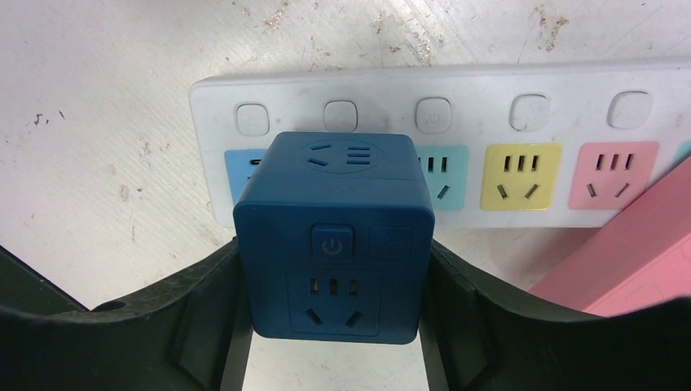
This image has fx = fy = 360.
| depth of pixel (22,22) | 18.6 cm |
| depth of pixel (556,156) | 16.3 cm |
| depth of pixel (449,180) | 17.1 cm |
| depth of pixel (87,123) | 20.6 cm |
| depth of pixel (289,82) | 15.8 cm |
